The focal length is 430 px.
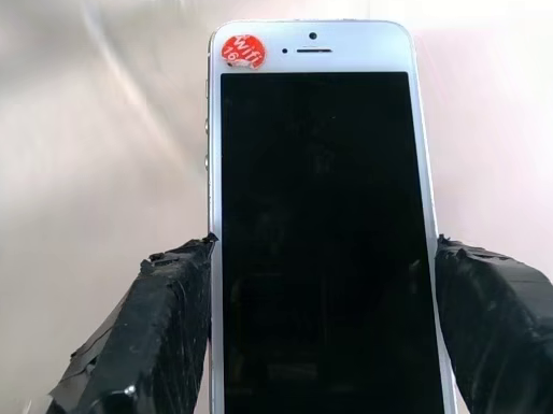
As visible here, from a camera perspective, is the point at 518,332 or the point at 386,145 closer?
the point at 518,332

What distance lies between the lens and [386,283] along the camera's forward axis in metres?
0.096

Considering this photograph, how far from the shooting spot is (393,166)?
10.8 cm

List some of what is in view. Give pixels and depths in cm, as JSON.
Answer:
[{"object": "white smartphone", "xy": [325, 257], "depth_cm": 9.9}]

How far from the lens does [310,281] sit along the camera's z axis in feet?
0.317

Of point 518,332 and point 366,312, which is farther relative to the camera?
point 366,312

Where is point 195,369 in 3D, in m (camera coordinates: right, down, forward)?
(-0.015, 0.030, 0.078)

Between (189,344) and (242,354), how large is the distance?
0.072 feet

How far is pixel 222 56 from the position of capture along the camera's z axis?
0.117 m

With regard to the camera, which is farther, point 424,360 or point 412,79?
point 412,79

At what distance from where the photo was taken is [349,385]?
9.0 centimetres

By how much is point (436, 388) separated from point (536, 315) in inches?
1.47

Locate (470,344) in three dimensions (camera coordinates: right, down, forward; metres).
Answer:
(0.036, 0.026, 0.077)

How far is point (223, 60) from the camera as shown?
0.384ft

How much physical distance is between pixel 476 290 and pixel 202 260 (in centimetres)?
5.3

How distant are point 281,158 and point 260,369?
0.166ft

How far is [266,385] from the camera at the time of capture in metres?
0.089

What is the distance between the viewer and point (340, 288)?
0.096 meters
